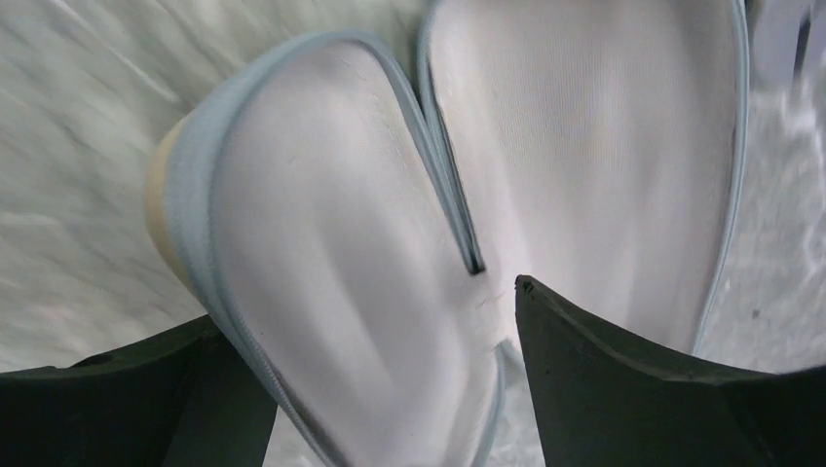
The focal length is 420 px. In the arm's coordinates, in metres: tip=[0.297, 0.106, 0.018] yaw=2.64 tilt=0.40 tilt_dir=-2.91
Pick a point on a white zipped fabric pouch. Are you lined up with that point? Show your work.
White zipped fabric pouch: at (370, 224)
Where the gripper would land: (396, 265)
Offset right in the image ≈ -0.008 m
Offset up in the image ≈ 0.019 m
Image right, in the arm's axes = (cos(yaw), sin(yaw)) = (cos(2.64), sin(2.64)) = (-0.877, 0.481)
Image up, in the arm's axes = (-sin(yaw), cos(yaw)) = (-0.481, -0.877)
Move = offset right * image right + offset up * image up = -0.008 * (-0.877, 0.481) + 0.019 * (-0.481, -0.877) = (-0.002, -0.021) m
New position = tip + move = (0.297, 0.106) + (-0.002, -0.021) = (0.295, 0.085) m
Distance to move = sqrt((-0.002)^2 + (-0.021)^2) = 0.021 m
Lined up (within 0.02 m)? 0.021 >= 0.02, so no
